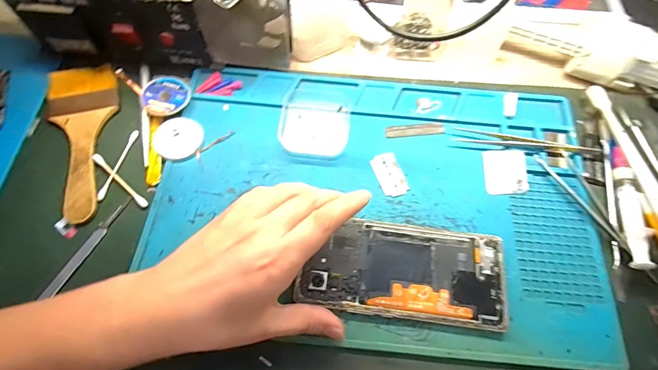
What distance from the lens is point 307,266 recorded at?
0.898 ft

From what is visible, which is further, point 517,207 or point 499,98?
point 499,98

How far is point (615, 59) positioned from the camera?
1.096ft

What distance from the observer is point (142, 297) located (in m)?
0.206

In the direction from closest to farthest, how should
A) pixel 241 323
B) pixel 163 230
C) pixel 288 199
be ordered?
pixel 241 323 → pixel 288 199 → pixel 163 230

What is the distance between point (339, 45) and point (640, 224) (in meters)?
0.322

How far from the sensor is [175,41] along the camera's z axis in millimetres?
323

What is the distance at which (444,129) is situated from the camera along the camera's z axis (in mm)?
336

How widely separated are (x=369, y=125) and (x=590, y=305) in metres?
0.232

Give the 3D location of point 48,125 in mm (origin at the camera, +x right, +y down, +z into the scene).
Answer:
(-267, -56, 333)

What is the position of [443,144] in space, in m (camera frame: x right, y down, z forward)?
(0.107, -0.038, 0.329)

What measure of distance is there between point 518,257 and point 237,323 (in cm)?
22.6

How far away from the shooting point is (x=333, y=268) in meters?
0.275

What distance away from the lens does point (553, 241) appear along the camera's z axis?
11.63 inches

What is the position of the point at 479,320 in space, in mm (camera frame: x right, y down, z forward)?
(112, 101, 261)

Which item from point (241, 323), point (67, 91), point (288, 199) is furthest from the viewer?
point (67, 91)

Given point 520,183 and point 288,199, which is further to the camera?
point 520,183

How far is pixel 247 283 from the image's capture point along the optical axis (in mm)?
216

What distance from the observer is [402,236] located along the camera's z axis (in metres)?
0.287

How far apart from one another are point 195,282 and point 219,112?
0.610 feet

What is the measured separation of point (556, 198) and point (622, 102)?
14.1 cm

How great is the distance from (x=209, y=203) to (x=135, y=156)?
0.090 meters

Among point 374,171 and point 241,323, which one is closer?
point 241,323
